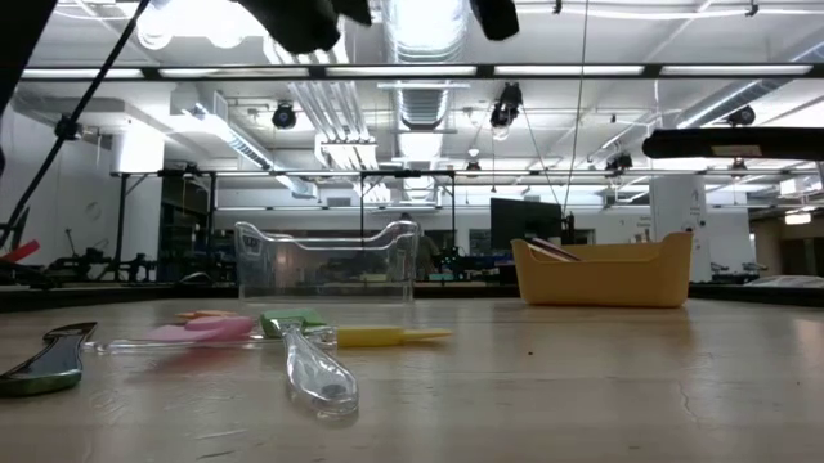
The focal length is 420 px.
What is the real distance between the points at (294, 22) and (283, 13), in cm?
1.2
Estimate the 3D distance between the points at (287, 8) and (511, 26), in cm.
18.1
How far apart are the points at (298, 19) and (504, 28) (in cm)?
16.9
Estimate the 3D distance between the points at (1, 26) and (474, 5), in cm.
40.4
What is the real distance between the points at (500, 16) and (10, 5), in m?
0.412
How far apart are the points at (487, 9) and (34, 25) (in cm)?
40.1
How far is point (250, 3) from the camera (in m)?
0.275
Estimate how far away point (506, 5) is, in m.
0.336
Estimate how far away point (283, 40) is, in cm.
31.8
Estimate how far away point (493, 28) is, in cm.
35.7
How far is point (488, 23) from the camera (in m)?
0.362
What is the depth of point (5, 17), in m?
0.356
